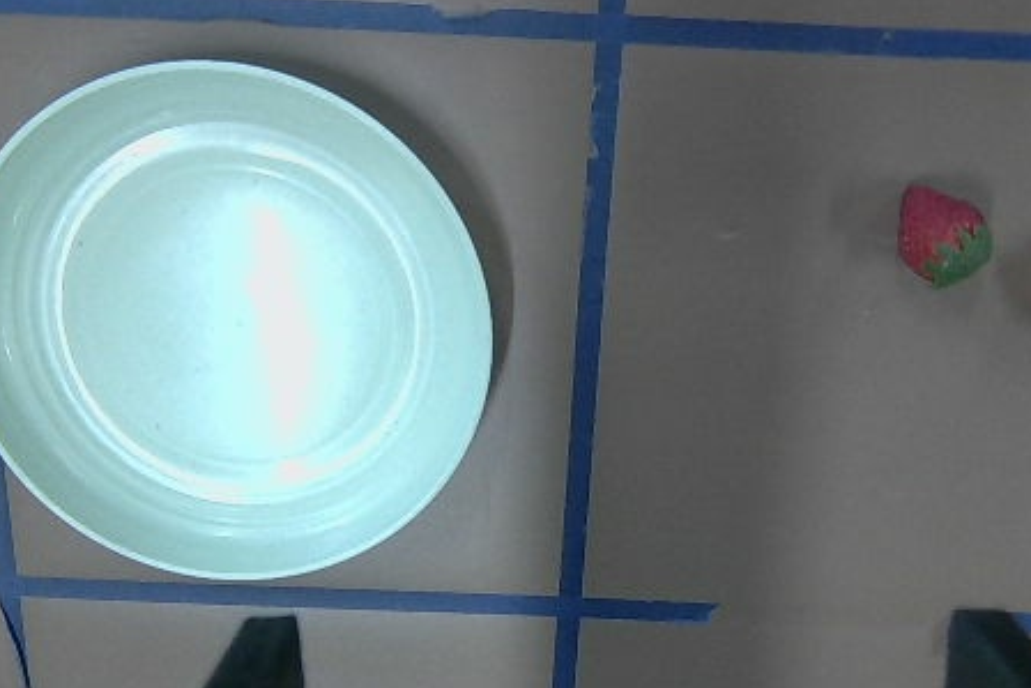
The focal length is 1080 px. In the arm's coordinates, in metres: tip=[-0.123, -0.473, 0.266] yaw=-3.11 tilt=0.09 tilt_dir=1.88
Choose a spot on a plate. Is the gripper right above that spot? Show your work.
Plate: pixel (222, 311)
Going straight down, the gripper lands at: (571, 278)
Error right in the image ~ -0.134 m
Error up in the image ~ -0.009 m
Image right, in the arm's axes = (cos(yaw), sin(yaw)) = (cos(-3.11), sin(-3.11)) = (-1.000, -0.032)
Image up, in the arm's axes = (-sin(yaw), cos(yaw)) = (0.032, -1.000)
Move = error right * image right + error up * image up = -0.134 * (-1.000, -0.032) + (-0.009) * (0.032, -1.000) = (0.134, 0.013) m
Goal = tip + move = (-0.123, -0.473) + (0.134, 0.013) = (0.011, -0.460) m
Distance to move = sqrt(0.134**2 + 0.013**2) = 0.135 m
Lined up (within 0.02 m)? 0.135 >= 0.02, so no
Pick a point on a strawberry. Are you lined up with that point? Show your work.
Strawberry: pixel (944, 231)
Going straight down, the gripper lands at: (571, 278)
Error right in the image ~ 0.133 m
Error up in the image ~ 0.021 m
Image right, in the arm's axes = (cos(yaw), sin(yaw)) = (cos(-3.11), sin(-3.11)) = (-1.000, -0.032)
Image up, in the arm's axes = (-sin(yaw), cos(yaw)) = (0.032, -1.000)
Move = error right * image right + error up * image up = 0.133 * (-1.000, -0.032) + 0.021 * (0.032, -1.000) = (-0.132, -0.025) m
Goal = tip + move = (-0.123, -0.473) + (-0.132, -0.025) = (-0.255, -0.498) m
Distance to move = sqrt((-0.132)**2 + (-0.025)**2) = 0.134 m
Lined up (within 0.02 m)? 0.134 >= 0.02, so no
